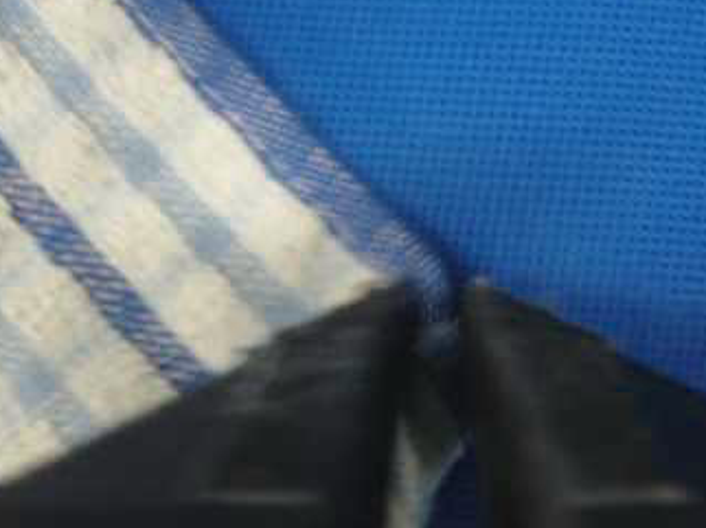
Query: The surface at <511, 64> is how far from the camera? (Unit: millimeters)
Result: The depth is 148 millimeters.
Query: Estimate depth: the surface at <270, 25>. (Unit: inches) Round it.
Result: Maybe 6 inches.
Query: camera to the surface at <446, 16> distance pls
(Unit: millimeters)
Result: Maybe 150 millimeters.
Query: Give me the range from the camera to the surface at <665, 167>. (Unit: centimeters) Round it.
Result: Somewhere near 14 centimeters.
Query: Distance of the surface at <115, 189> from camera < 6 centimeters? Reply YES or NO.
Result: NO
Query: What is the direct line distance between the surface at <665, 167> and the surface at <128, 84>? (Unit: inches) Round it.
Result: That's roughly 2 inches.
